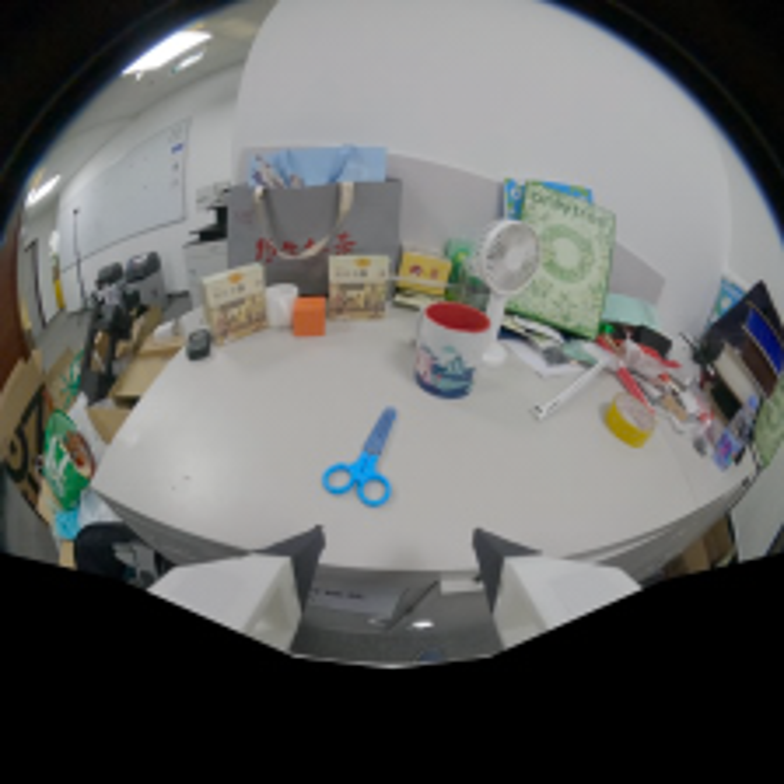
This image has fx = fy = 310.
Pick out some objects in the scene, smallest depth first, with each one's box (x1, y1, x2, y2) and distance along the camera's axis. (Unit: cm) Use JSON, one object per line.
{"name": "blue scissors", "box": [322, 406, 396, 508], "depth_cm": 27.9}
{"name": "white mug", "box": [413, 301, 490, 399], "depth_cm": 32.2}
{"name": "yellow tape roll", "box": [606, 392, 654, 448], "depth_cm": 32.3}
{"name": "white handheld fan", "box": [472, 220, 539, 364], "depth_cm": 35.6}
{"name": "black computer mouse", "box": [186, 329, 210, 360], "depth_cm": 40.0}
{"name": "yellow box", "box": [203, 262, 266, 346], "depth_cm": 40.6}
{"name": "orange cube", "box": [290, 298, 326, 336], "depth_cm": 44.5}
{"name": "white mug", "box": [266, 284, 298, 329], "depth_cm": 44.7}
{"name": "gray paper bag", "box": [228, 182, 402, 298], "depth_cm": 44.7}
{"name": "yellow box", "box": [329, 256, 388, 318], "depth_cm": 47.4}
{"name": "green book", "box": [508, 182, 616, 340], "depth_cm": 49.1}
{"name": "yellow box", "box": [399, 252, 452, 298], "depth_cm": 54.0}

